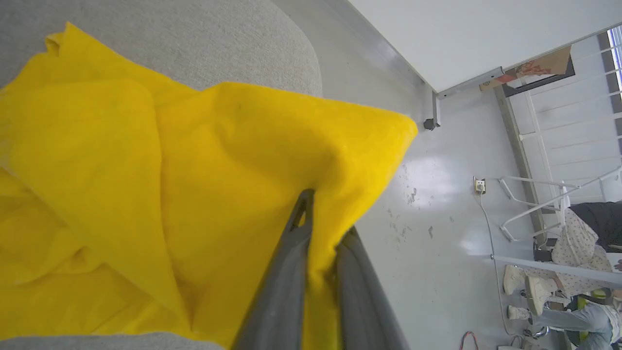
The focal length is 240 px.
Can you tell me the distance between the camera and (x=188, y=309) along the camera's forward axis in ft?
0.389

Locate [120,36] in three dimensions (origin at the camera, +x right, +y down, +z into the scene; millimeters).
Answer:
(-142, -102, 173)

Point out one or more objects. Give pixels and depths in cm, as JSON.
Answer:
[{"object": "floor", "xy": [437, 219], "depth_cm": 112.2}]

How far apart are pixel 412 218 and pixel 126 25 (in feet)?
3.428

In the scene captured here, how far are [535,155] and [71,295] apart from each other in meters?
3.422

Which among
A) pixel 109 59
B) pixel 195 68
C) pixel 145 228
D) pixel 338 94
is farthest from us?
pixel 338 94

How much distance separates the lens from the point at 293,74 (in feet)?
0.982

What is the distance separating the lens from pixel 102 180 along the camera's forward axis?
11.1 centimetres

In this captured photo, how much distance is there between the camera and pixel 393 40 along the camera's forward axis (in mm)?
1004

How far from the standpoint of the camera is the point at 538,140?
2413 millimetres

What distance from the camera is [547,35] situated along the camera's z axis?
865 millimetres

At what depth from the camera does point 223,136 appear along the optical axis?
126 mm

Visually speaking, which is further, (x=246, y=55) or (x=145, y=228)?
(x=246, y=55)

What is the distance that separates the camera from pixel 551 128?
2.338 meters

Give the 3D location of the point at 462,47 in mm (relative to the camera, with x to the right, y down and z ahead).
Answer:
(635, -523, 982)

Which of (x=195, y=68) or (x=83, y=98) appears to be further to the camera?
(x=195, y=68)

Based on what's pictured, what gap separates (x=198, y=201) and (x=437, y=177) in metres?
1.298

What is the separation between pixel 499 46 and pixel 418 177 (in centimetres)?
61.9
